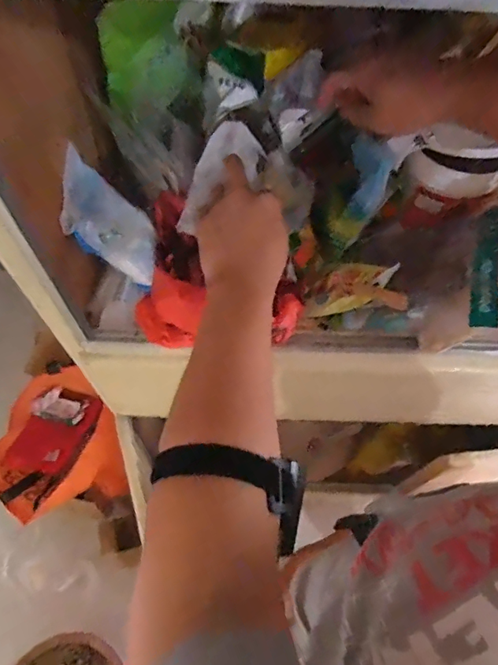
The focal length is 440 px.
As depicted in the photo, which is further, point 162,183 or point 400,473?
point 400,473

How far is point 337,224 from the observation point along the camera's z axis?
534 millimetres

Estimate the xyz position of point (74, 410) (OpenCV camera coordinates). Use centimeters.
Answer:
(-46.3, 20.6, 117.2)

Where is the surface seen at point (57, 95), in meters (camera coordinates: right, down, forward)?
(-0.201, -0.249, 0.464)

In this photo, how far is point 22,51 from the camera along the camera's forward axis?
1.434 feet

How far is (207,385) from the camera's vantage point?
0.326 meters

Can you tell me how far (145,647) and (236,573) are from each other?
55 millimetres

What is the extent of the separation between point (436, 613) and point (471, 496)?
0.167m

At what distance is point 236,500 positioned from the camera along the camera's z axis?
0.269m

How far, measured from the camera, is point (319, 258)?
1.744ft

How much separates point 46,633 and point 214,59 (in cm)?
131.9

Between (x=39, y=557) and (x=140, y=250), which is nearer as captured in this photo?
(x=140, y=250)

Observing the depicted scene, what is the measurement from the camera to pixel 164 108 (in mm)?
494

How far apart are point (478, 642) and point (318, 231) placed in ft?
1.359

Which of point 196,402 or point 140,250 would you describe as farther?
point 140,250

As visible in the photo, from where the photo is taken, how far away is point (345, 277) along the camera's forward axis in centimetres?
51.5

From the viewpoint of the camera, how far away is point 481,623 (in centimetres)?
24.9

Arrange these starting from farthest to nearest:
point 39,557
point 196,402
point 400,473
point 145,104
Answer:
1. point 39,557
2. point 400,473
3. point 145,104
4. point 196,402

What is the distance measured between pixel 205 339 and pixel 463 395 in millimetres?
420

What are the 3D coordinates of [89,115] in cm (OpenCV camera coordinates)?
(-17.5, -23.7, 48.2)

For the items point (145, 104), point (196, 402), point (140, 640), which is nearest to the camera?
point (140, 640)

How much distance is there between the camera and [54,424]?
1153mm

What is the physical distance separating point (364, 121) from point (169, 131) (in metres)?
0.216
